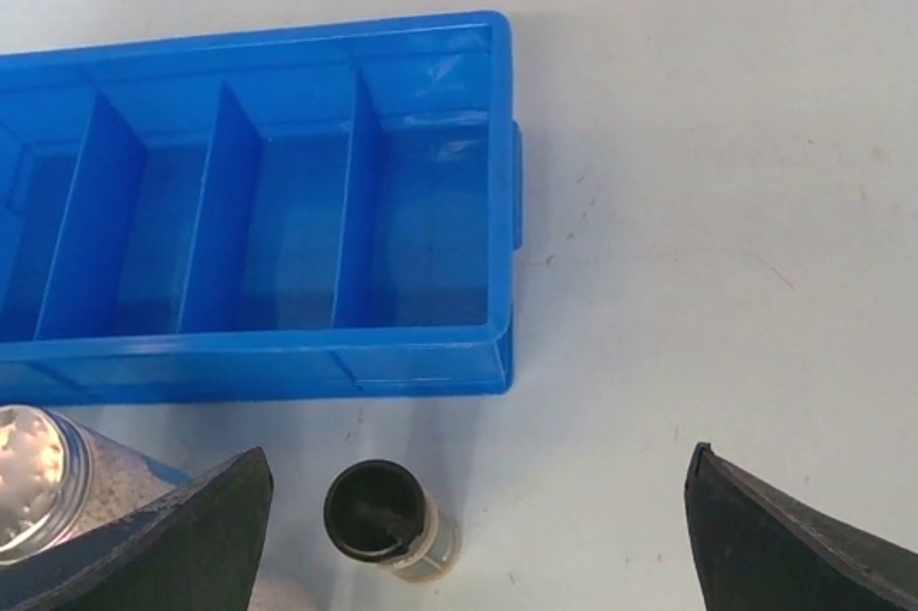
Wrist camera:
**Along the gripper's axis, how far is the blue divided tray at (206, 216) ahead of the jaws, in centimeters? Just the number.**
25.4

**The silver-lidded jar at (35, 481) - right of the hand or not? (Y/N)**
N

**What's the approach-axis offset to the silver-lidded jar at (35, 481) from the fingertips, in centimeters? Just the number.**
6.0

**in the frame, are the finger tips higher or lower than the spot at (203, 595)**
higher

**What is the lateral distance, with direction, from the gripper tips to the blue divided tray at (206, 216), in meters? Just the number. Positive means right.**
-0.153

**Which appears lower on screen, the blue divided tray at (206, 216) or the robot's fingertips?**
the robot's fingertips

